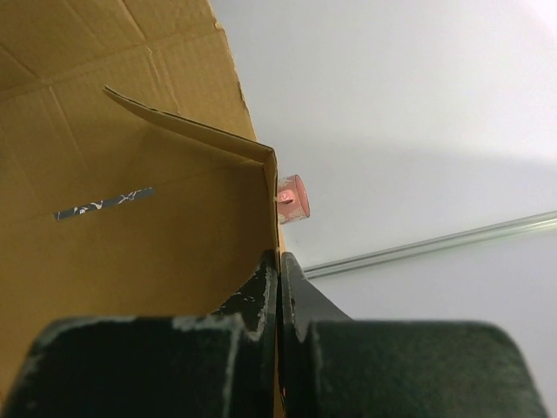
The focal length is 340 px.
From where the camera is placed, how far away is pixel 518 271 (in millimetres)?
753

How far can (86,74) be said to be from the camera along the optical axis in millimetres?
154

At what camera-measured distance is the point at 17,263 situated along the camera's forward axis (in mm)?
181

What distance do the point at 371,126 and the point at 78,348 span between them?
0.711 meters

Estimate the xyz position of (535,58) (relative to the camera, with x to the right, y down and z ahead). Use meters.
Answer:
(0.449, -0.272, 0.597)

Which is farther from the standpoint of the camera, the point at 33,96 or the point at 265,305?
the point at 33,96

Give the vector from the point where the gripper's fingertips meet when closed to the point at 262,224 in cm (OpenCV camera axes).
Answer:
(-0.8, -1.4, 2.1)

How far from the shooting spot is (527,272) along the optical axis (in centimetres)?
74.6

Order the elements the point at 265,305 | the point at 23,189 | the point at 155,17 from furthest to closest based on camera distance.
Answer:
the point at 23,189 → the point at 155,17 → the point at 265,305

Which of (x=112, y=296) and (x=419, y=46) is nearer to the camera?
(x=112, y=296)

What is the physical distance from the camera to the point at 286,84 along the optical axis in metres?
0.650

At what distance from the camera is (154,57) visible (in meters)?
0.151

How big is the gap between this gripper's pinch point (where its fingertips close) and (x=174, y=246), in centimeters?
5.9

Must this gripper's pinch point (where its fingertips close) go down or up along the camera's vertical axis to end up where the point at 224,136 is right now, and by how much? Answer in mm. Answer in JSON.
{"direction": "up", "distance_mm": 54}

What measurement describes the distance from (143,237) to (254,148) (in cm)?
7.4

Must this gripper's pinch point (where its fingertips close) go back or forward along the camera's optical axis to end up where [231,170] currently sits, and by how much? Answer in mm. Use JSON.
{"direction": "forward", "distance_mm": 19}

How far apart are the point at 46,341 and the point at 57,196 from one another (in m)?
0.169

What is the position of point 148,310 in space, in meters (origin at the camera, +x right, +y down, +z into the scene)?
(-0.071, 0.052, 0.179)

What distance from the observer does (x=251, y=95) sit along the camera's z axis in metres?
0.667

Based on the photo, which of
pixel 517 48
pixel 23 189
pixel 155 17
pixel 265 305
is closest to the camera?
pixel 265 305

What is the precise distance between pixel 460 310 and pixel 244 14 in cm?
75.7

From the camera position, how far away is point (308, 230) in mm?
856

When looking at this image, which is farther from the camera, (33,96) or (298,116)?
(298,116)

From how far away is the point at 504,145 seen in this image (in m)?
0.695

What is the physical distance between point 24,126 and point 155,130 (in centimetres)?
6.3

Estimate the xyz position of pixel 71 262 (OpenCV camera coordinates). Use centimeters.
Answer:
(-11.1, 2.6, 17.9)

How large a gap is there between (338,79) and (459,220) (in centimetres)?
45.1
